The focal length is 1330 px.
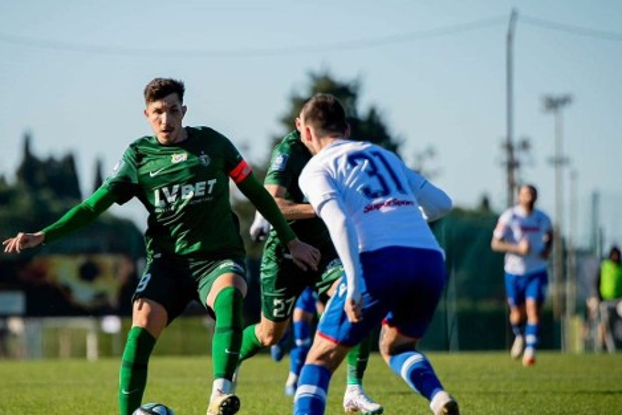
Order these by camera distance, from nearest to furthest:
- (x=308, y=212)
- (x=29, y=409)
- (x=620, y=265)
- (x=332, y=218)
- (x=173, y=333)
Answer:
(x=332, y=218) < (x=308, y=212) < (x=29, y=409) < (x=620, y=265) < (x=173, y=333)

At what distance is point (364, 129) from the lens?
48331 mm

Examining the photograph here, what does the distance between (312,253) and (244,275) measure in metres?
0.69

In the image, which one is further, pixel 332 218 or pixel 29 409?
pixel 29 409

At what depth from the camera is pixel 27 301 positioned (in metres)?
29.6

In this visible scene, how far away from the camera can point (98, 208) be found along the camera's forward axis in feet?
26.5

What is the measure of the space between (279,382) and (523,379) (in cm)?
273

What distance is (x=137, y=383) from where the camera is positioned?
8.03 metres

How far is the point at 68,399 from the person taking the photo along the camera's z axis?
12.5 m

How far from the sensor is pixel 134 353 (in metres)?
8.03

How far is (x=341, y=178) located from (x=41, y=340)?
2844cm

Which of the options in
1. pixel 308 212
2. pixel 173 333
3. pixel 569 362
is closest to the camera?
pixel 308 212

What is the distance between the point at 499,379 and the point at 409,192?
27.4 feet

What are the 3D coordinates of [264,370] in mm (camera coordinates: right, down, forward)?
(-651, 2291, 18593)

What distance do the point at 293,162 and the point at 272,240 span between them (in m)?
0.79

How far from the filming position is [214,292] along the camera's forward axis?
26.8 ft

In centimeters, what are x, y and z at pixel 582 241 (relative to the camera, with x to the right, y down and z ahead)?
(634, 81, 3117)

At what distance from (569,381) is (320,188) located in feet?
28.6

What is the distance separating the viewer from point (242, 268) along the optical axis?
27.5ft

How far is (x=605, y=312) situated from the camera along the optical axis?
2880cm

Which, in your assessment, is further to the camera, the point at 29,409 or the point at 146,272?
the point at 29,409

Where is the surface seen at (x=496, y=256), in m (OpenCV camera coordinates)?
(4.27, 1.13, 30.70)

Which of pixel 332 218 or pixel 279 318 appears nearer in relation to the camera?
pixel 332 218
